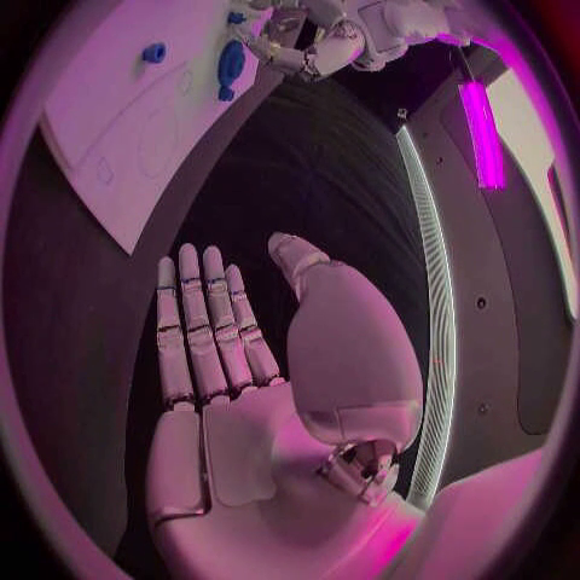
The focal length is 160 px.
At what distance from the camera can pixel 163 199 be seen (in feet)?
0.55

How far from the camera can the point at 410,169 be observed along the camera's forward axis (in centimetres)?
176.7

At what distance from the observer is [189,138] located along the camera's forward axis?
161 millimetres

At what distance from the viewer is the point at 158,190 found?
0.486ft
